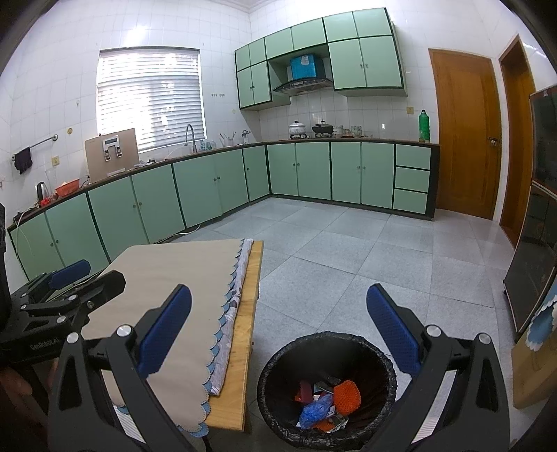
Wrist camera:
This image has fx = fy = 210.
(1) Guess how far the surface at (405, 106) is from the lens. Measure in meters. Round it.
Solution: 1.9 m.
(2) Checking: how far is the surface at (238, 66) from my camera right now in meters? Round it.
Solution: I'd estimate 2.5 m.
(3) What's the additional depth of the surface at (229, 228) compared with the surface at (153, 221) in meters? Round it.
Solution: by 0.4 m
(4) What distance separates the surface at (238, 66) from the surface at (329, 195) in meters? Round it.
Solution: Straight line: 2.4 m.
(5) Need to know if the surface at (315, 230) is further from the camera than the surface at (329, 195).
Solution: nope
